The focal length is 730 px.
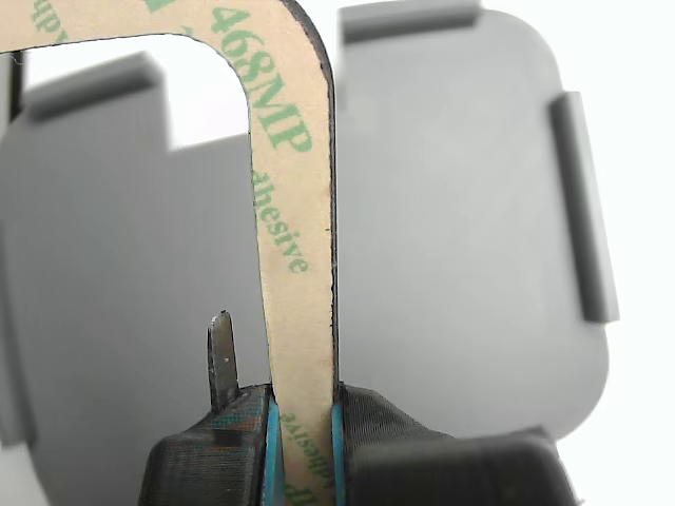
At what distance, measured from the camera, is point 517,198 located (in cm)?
27.3

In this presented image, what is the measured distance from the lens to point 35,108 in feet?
0.94

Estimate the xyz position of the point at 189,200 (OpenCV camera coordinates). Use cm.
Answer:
(-6.4, -2.8, 28.7)

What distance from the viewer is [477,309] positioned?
0.900 feet

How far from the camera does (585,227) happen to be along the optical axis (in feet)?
0.90

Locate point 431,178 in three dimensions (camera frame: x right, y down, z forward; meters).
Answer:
(0.031, -0.035, 0.275)

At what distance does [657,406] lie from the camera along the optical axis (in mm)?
301

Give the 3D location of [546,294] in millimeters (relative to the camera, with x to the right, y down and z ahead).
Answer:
(76, 10, 272)

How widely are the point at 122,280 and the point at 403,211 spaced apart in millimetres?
117

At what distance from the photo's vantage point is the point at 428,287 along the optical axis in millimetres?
276

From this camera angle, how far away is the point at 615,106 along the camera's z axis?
310 millimetres

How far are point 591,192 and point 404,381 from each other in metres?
0.10

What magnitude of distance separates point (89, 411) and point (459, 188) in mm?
178

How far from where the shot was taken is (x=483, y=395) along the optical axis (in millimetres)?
274

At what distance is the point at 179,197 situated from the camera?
0.29m

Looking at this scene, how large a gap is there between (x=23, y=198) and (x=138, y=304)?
2.82 inches

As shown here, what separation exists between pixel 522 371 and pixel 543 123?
98 mm
